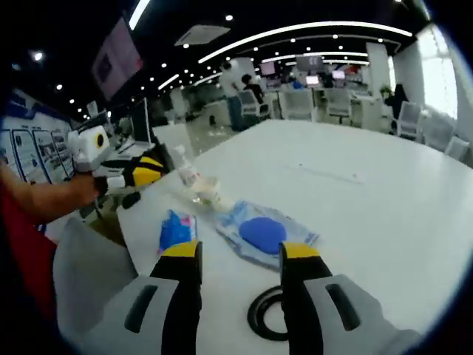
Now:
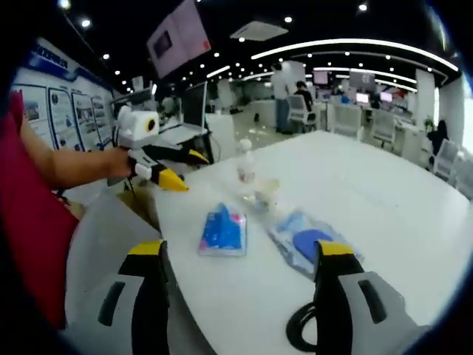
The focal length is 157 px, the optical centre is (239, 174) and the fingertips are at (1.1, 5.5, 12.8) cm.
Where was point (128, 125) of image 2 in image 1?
[79, 148]
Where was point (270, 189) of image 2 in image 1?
[208, 188]
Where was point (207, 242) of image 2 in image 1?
[163, 248]
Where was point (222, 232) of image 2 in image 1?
[173, 236]
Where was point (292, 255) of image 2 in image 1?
[240, 246]
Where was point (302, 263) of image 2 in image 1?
[251, 252]
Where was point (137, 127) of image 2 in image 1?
[88, 148]
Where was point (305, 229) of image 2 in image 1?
[251, 219]
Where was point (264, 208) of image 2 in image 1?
[209, 206]
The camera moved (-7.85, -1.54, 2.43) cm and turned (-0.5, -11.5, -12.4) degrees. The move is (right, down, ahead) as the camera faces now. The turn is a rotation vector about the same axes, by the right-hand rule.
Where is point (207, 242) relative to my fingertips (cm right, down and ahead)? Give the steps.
Match in image 1: (163, 248)
Lens distortion: too large to triangulate
Depth ≈ 32.2 cm
Right of the camera ≈ -7.2 cm
Down from the camera ≈ 15.1 cm
From the fingertips = (right, down, depth) - fingertips = (-7.2, 15.1, 32.2) - (1.1, 5.5, 12.8) = (-8.3, 9.6, 19.4) cm
Between the fingers? no
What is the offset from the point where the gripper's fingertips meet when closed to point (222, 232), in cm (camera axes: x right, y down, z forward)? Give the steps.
Match in image 1: (173, 236)
Lens distortion: too large to triangulate
Depth ≈ 32.6 cm
Right of the camera ≈ -3.8 cm
Down from the camera ≈ 12.7 cm
From the fingertips = (right, down, depth) - fingertips = (-3.8, 12.7, 32.6) - (1.1, 5.5, 12.8) = (-4.9, 7.2, 19.8) cm
Between the fingers? no
